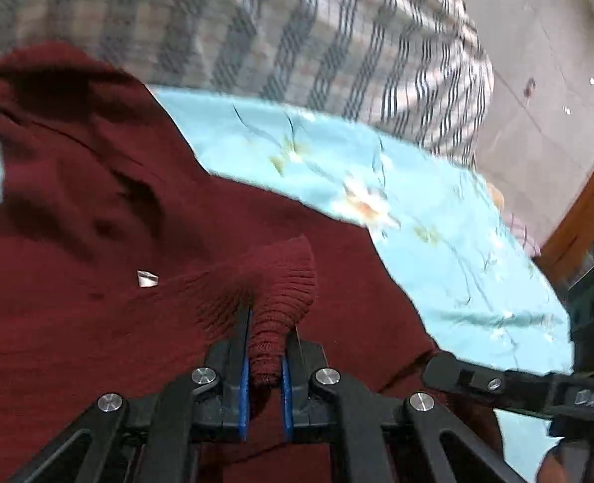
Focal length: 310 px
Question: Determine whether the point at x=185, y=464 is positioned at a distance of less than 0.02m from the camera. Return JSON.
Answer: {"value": false}

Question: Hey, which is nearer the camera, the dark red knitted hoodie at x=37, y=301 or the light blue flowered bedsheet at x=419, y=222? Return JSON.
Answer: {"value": "dark red knitted hoodie"}

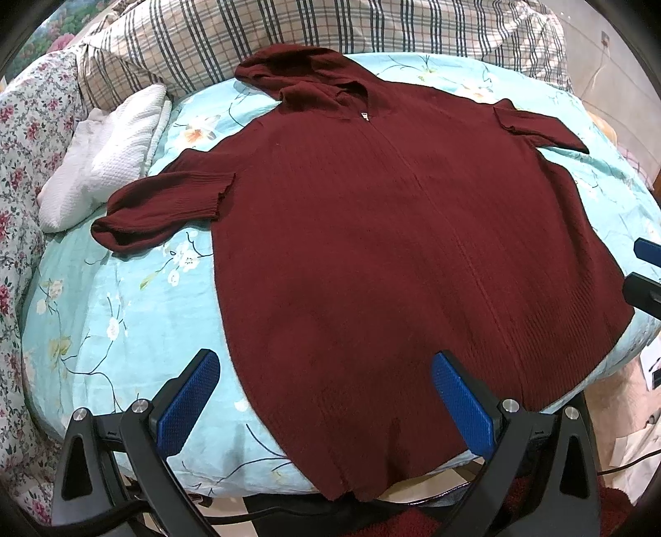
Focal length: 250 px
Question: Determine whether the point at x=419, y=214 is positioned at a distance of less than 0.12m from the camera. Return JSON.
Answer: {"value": false}

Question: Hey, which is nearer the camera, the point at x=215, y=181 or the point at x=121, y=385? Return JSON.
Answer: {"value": "point at x=121, y=385"}

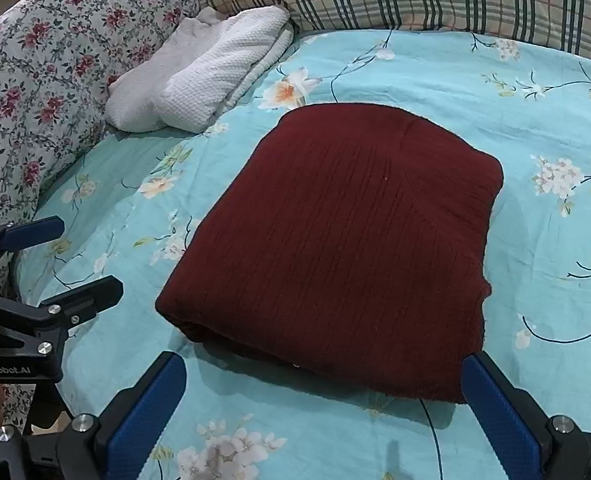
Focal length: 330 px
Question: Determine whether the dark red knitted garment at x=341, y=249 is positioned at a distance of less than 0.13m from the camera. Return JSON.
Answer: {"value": false}

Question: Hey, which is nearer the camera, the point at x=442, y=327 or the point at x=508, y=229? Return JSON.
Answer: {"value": "point at x=442, y=327"}

